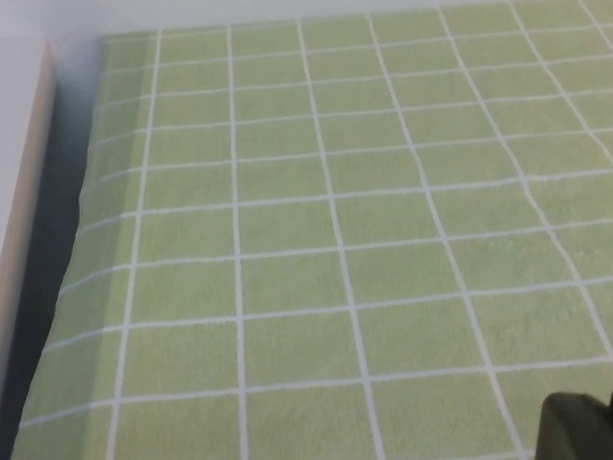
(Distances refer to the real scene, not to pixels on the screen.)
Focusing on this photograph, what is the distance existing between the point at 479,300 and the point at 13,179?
26.5cm

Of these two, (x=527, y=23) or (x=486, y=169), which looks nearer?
(x=486, y=169)

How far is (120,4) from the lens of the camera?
22.73 inches

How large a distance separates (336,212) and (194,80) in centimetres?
17.2

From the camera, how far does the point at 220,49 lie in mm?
568

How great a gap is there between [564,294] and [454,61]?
0.751 ft

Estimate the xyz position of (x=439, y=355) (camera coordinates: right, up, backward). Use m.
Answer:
(0.057, -0.054, -0.341)

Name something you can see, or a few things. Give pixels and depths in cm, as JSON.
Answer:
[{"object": "cloth", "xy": [328, 253], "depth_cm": 39.5}]

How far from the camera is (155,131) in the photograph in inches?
19.13

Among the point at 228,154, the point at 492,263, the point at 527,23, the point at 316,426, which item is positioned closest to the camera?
the point at 316,426

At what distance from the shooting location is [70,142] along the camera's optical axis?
0.598m

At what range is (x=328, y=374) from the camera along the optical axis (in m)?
0.334

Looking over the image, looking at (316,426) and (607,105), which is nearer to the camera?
(316,426)

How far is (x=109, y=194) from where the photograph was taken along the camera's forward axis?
0.438 m

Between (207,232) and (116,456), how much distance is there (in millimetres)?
138

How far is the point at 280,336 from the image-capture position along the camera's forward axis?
352 mm

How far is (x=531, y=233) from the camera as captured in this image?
1.323 feet

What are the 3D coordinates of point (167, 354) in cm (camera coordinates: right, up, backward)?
(-6.0, -5.4, -34.4)
